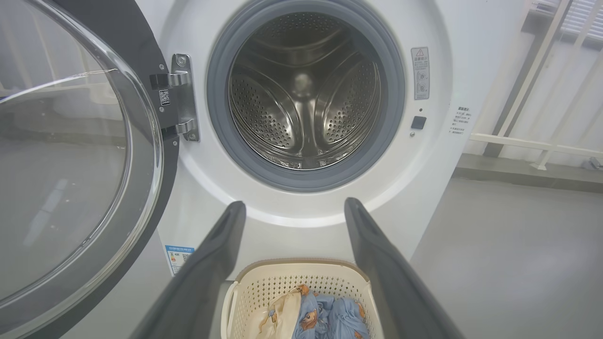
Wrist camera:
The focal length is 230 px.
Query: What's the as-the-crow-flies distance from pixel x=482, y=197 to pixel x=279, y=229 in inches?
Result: 47.3 inches.
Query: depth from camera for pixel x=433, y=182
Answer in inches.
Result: 18.0 inches.
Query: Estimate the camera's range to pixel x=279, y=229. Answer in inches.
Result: 19.9 inches.
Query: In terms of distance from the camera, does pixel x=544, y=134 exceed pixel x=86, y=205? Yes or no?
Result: Yes.
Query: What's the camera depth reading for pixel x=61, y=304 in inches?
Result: 7.6 inches.
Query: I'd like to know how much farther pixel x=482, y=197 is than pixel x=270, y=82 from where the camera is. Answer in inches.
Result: 19.4 inches.
